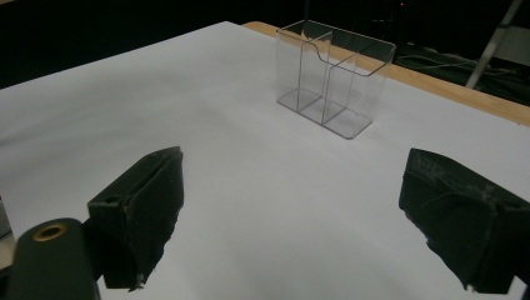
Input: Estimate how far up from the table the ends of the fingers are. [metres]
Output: 0.137 meters
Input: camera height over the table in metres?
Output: 0.220 meters
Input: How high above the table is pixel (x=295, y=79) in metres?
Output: 0.048 meters
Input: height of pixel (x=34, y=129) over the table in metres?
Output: 0.000 meters
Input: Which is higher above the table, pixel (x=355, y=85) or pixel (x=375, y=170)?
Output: pixel (x=355, y=85)
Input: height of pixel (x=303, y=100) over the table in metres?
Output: 0.025 meters
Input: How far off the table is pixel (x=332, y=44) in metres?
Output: 0.083 meters
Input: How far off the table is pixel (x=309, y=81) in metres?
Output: 0.055 meters
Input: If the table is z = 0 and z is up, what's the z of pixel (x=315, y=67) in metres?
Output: 0.076 meters
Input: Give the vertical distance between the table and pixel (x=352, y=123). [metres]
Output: 0.026 meters
